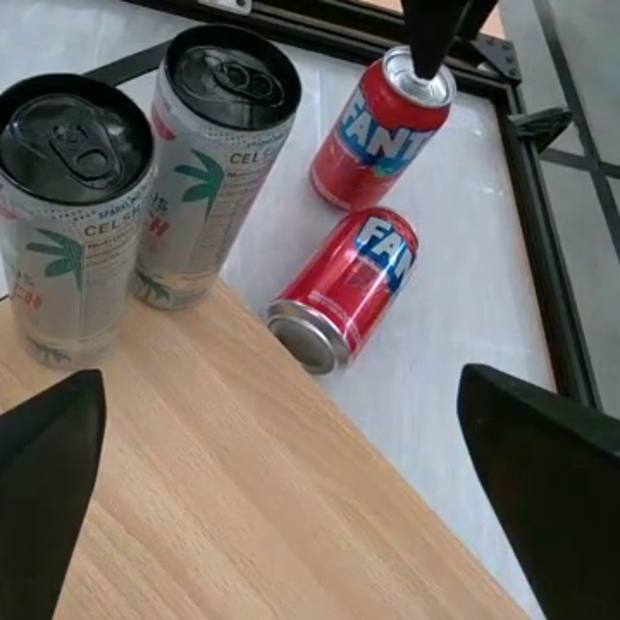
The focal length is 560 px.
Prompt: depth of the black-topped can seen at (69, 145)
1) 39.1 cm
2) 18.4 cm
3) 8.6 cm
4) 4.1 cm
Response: 2)

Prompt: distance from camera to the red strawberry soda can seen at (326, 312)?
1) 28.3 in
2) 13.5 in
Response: 2)

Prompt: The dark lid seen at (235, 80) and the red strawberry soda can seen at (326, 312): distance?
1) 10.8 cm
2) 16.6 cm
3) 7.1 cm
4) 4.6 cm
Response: 2)

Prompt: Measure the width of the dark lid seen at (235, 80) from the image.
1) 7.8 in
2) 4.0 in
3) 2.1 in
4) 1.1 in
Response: 3)

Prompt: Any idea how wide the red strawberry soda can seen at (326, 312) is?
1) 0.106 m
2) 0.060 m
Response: 2)

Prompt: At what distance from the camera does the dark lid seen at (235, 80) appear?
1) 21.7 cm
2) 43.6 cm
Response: 1)

